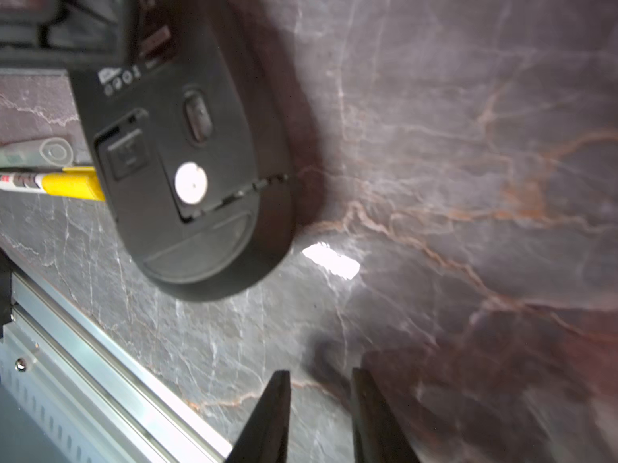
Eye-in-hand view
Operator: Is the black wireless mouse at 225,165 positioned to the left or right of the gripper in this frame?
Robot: Left.
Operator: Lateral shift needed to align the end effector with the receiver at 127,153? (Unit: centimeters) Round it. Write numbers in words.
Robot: Six centimetres left.
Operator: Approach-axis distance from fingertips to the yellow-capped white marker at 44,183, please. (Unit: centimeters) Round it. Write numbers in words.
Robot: Seven centimetres.
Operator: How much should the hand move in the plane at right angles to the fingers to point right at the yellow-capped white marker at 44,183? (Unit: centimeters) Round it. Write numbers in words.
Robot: Fourteen centimetres left / five centimetres up.
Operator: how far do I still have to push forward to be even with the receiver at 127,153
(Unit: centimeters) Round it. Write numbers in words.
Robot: Two centimetres.
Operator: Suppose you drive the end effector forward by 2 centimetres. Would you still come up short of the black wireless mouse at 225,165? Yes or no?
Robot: No.
